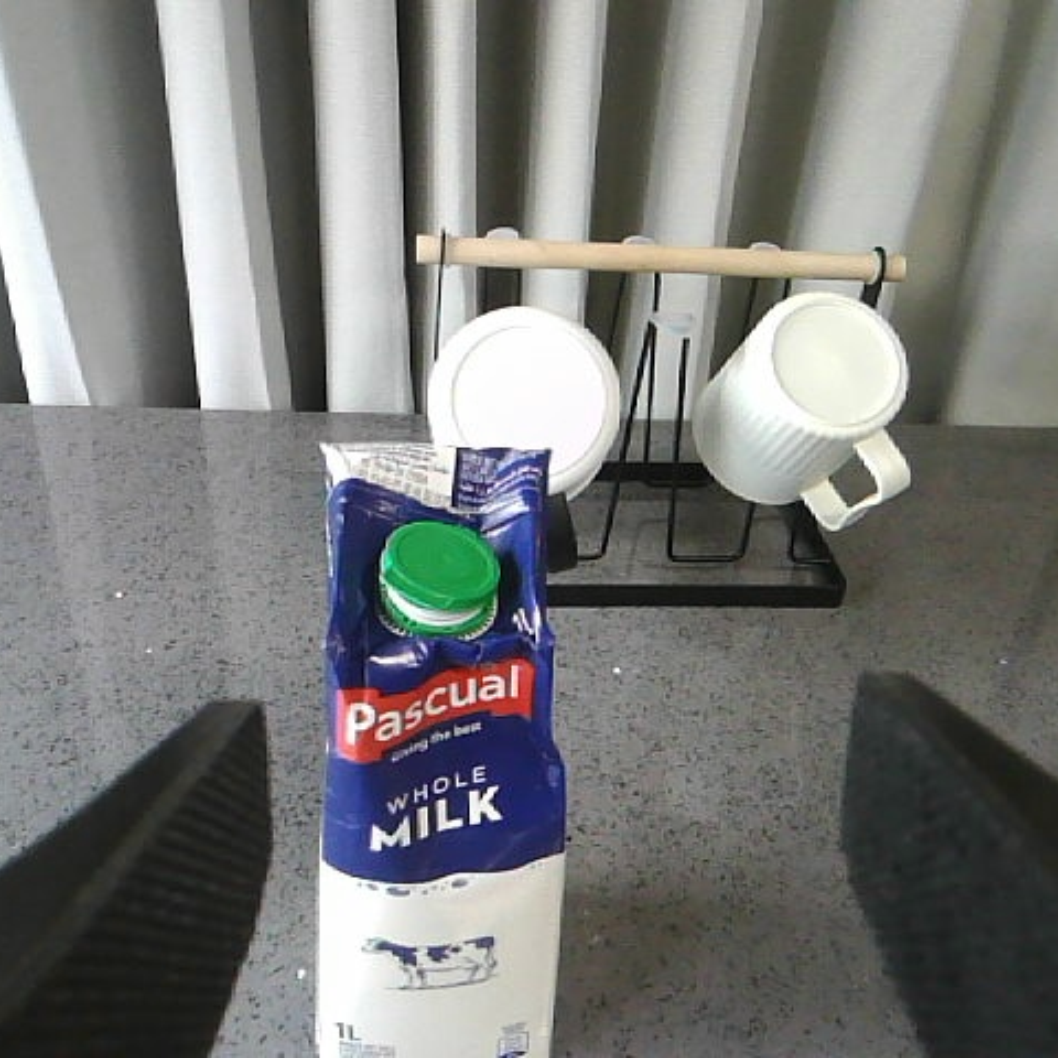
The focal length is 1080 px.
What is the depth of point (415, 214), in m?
0.659
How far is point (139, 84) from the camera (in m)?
0.633
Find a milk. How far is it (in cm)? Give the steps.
Pixel: (441, 772)
Edge pixels: (327, 749), (559, 752)
Span in pixels = √((559 − 327)² + (752 − 749)²) = 232 px
Real span ≈ 6.1 cm
Distance = focal length × real span / span in pixels = 1080 × 6.1 / 232 = 28.4 cm
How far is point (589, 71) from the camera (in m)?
0.615
